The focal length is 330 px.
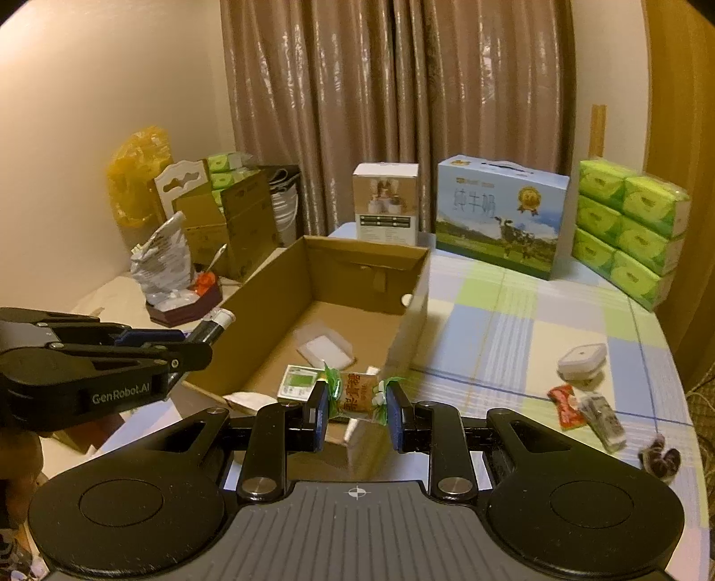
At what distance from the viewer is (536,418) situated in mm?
370

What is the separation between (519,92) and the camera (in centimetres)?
113.1

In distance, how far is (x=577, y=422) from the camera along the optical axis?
35.2 centimetres

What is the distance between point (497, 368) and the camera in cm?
44.9

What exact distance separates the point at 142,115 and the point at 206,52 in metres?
0.616

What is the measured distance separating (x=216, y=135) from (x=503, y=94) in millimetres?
1656

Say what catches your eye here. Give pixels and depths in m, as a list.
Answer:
- wrapped candy [354,396]: 0.130 m
- grey sachet [603,420]: 0.320 m
- red sachet [565,404]: 0.365 m
- small white container [580,357]: 0.385 m
- checked tablecloth [514,330]: 0.511 m

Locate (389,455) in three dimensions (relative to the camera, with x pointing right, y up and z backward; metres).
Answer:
(0.037, -0.167, -0.354)

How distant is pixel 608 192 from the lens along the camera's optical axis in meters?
0.527

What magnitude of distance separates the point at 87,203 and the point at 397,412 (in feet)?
5.732

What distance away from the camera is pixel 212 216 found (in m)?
1.175

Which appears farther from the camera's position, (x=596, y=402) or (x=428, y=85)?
(x=428, y=85)

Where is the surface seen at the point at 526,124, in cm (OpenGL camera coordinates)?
(76.5, 83.5, -120.1)

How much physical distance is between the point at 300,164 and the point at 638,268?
1618 mm

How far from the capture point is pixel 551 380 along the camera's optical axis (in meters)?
0.417

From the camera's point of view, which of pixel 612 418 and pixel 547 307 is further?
pixel 547 307

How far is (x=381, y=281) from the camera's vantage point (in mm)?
534
